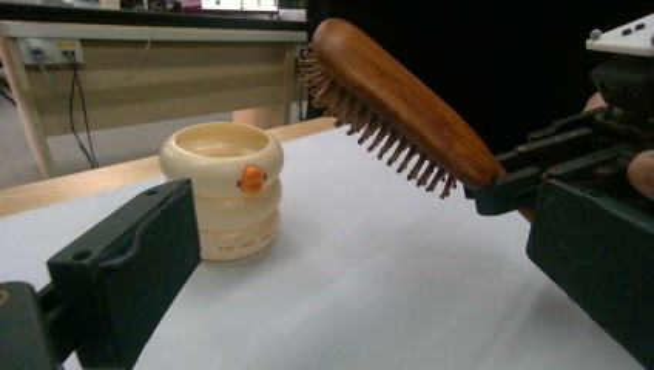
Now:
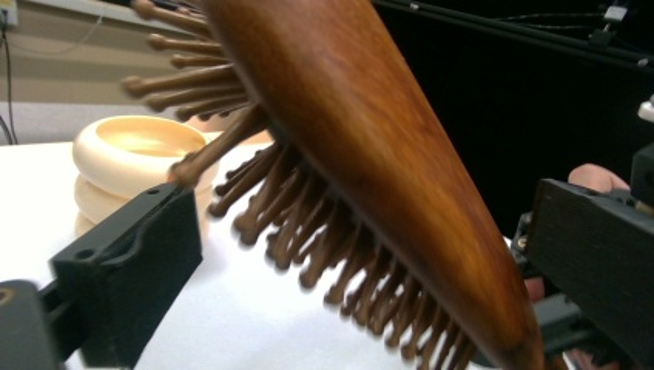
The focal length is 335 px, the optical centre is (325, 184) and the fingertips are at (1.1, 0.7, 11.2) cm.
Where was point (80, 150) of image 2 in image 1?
[165, 160]
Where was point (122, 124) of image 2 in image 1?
[194, 132]
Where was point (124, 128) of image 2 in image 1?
[196, 136]
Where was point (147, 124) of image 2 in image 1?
[215, 129]
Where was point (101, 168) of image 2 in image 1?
[184, 174]
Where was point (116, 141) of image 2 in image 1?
[192, 148]
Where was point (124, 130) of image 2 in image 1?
[196, 138]
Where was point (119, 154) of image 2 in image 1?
[197, 160]
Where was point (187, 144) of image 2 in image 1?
[251, 142]
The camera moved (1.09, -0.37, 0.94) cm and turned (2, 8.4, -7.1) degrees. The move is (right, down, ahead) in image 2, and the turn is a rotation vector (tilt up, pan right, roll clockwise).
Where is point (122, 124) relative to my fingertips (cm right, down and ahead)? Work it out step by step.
In image 1: (194, 132)
Lens distortion: small
Without the rotation = (194, 132) rotated by (-2, -8.4, 7.1) degrees = (142, 121)
Disparity in x = 142 - 122 = 20 px
Pixels from centre = 142 - 325 = -183 px
Depth = (focal length × move right - pixels from centre × move ahead) / disparity = (335 × 1.09 - (-183) × 0.94) / 20 = (365.15 - (-172.02)) / 20 = 537.17 / 20 = 26.9 cm
Right of the camera = (x - centre x) × depth / focal length = (122 - 325) × 26.9 / 335 = -16.3 cm
Down from the camera = (y - centre y) × depth / focal length = (124 - 184) × 26.9 / 335 = -4.8 cm
Offset = (right, down, depth) - fingertips = (-16.3, -4.8, 26.9) - (1.1, 0.7, 11.2) = (-17.4, -5.5, 15.7) cm
If I closed now, would that point be between the fingertips? no
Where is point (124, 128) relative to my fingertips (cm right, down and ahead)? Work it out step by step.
In image 1: (196, 136)
Lens distortion: small
Without the rotation = (196, 136) rotated by (-2, -8.4, 7.1) degrees = (144, 125)
Disparity in x = 144 - 124 = 20 px
Pixels from centre = 144 - 325 = -181 px
Depth = (focal length × move right - pixels from centre × move ahead) / disparity = (335 × 1.09 - (-181) × 0.94) / 20 = (365.15 - (-170.14)) / 20 = 535.29 / 20 = 26.8 cm
Right of the camera = (x - centre x) × depth / focal length = (124 - 325) × 26.8 / 335 = -16.1 cm
Down from the camera = (y - centre y) × depth / focal length = (128 - 184) × 26.8 / 335 = -4.5 cm
Offset = (right, down, depth) - fingertips = (-16.1, -4.5, 26.8) - (1.1, 0.7, 11.2) = (-17.2, -5.2, 15.6) cm
If I closed now, would that point be between the fingertips? no
